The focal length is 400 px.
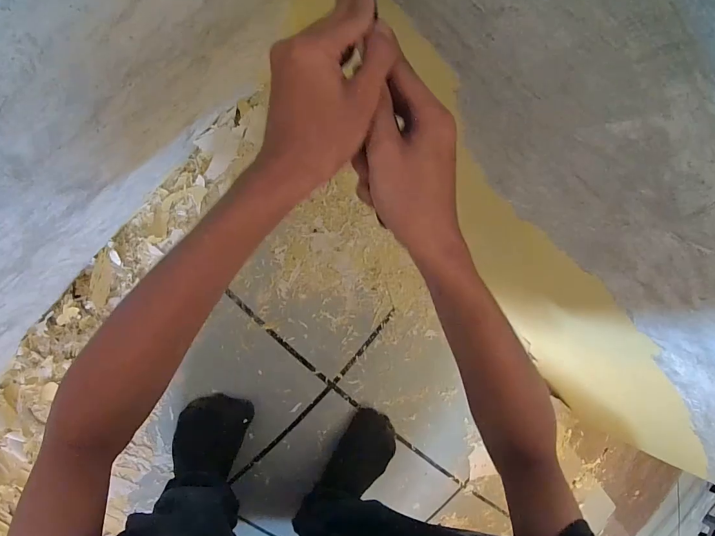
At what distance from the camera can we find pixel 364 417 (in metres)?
0.584

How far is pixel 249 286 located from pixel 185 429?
0.764 feet

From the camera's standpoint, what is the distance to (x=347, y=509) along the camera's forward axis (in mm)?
545

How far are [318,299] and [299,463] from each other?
260 mm

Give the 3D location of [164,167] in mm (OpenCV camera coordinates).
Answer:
(-227, -120, 422)

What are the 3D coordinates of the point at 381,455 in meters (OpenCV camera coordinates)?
(0.046, 0.297, 0.585)

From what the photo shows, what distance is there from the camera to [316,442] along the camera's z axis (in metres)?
0.563

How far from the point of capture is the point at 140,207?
0.465m

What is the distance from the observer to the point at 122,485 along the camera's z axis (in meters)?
0.487

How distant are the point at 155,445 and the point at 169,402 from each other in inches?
3.15

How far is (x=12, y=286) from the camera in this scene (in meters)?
0.255

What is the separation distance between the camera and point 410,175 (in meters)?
0.230

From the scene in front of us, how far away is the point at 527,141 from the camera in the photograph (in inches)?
11.11

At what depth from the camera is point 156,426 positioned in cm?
50.0

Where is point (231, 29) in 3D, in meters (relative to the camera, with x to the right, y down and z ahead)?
(-0.090, -0.182, 0.252)
